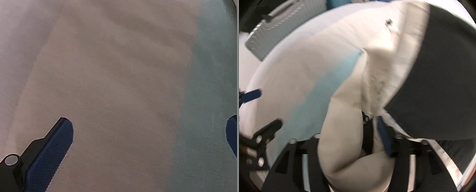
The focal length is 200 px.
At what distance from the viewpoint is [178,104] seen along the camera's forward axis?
7.50 inches

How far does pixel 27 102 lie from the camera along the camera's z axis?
0.691 feet

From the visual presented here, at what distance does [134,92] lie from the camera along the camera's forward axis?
19.6cm

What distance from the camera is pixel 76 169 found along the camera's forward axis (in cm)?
18.3

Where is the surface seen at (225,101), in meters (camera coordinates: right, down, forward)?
(0.110, 0.008, 0.184)

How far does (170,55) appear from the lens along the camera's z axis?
0.199m

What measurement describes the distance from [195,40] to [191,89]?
0.180ft

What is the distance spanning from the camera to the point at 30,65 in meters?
0.219

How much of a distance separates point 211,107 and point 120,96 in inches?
3.67

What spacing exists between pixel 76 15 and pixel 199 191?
0.771 feet

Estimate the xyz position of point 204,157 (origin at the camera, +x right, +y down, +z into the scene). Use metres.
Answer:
(0.083, 0.064, 0.177)

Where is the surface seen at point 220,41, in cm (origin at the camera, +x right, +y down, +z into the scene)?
(11.4, -5.9, 19.4)

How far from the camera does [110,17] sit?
0.685ft

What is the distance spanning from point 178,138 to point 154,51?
0.093 m

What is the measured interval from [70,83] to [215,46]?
16.3cm

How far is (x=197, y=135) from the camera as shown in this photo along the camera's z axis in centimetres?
18.3

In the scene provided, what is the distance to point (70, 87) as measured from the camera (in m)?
0.205

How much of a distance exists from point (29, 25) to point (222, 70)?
24.1 centimetres
